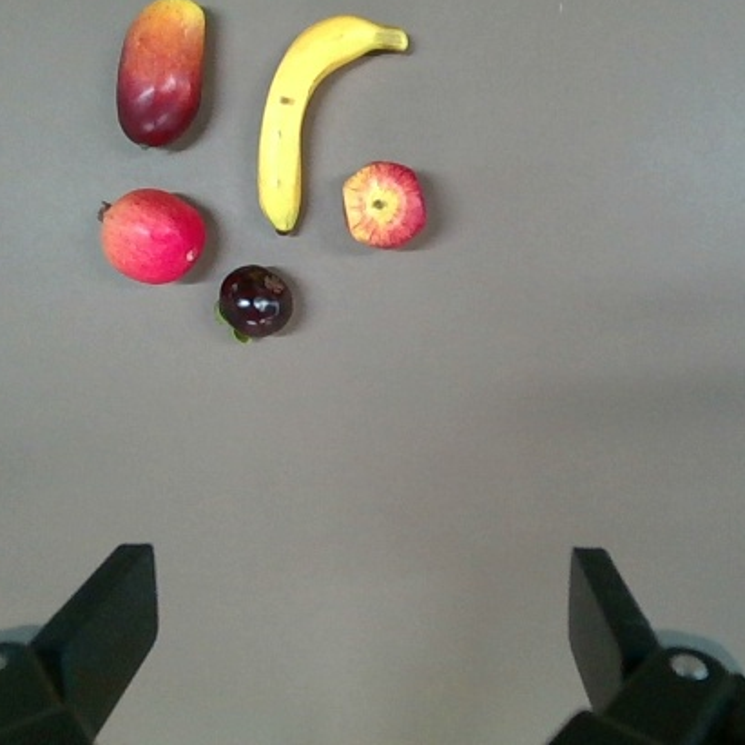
<question>Do we move right or left to line up with the small dark round fruit at pixel (252, 305)?</question>
<answer>left</answer>
<question>Compute the distance along the gripper's forward axis from the finger tips to the small dark round fruit at pixel (252, 305).</question>
<answer>roughly 40.9cm</answer>
<question>Up or down relative to the camera picture to get the arm pointing at the small dark round fruit at pixel (252, 305)?</question>
<answer>up</answer>
